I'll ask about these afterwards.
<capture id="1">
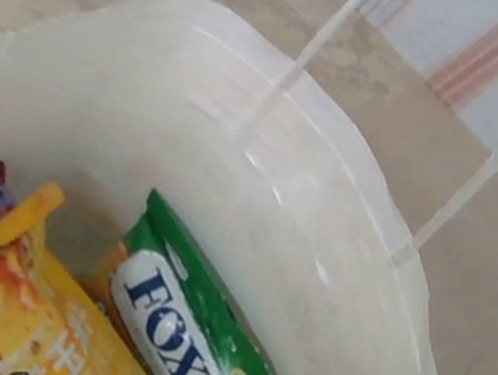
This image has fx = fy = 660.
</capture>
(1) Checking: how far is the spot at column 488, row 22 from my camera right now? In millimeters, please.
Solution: 585
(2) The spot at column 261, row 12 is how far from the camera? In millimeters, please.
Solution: 596
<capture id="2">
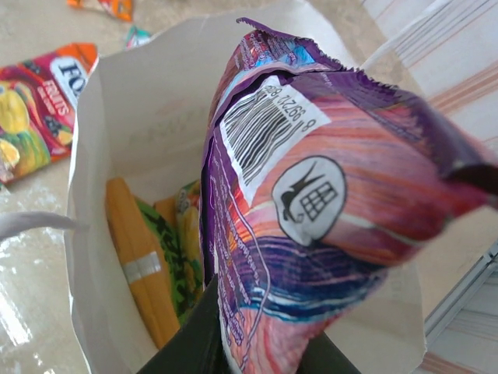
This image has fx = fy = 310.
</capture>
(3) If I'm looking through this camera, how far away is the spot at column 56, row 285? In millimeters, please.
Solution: 333
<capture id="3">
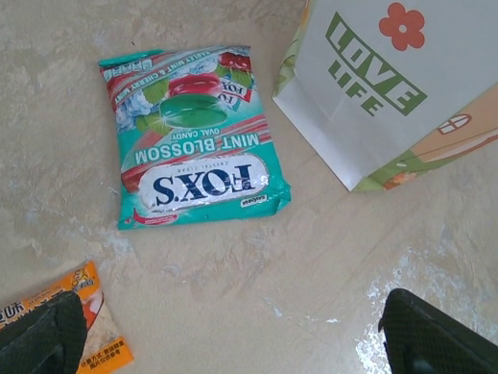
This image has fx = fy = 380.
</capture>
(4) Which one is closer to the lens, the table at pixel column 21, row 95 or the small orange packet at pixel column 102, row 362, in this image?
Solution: small orange packet
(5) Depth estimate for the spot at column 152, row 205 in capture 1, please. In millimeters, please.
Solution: 325
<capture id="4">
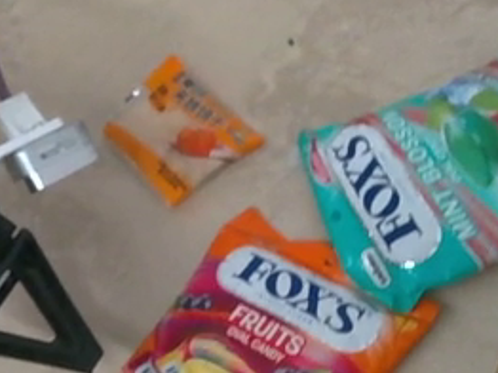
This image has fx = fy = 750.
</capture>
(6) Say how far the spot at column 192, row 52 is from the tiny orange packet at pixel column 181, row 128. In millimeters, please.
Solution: 85
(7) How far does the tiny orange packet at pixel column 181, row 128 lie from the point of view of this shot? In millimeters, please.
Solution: 512
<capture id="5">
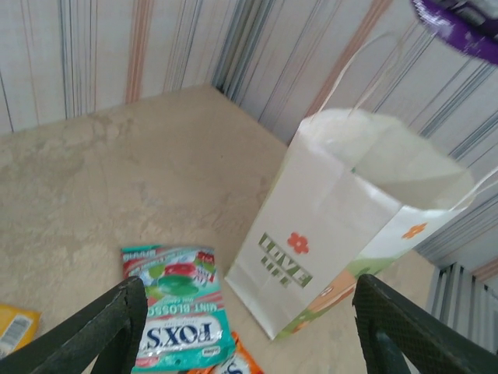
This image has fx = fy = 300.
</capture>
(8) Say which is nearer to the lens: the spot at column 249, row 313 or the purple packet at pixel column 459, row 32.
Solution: purple packet at pixel column 459, row 32
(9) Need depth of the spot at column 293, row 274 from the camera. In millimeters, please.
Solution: 348
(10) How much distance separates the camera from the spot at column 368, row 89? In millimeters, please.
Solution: 654
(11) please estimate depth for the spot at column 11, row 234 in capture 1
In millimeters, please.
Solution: 219
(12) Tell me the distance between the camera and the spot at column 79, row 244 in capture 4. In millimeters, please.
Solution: 495
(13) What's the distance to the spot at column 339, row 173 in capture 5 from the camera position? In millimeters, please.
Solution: 268
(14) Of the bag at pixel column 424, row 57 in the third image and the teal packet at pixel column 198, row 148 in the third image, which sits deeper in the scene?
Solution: teal packet
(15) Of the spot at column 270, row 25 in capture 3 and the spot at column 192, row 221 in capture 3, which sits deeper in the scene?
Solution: spot at column 270, row 25 in capture 3
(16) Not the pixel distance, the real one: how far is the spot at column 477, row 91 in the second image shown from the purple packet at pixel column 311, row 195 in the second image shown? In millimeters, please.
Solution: 559
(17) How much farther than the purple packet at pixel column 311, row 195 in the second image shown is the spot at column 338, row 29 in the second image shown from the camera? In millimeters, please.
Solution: 461
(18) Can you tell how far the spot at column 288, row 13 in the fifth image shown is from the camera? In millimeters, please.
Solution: 686
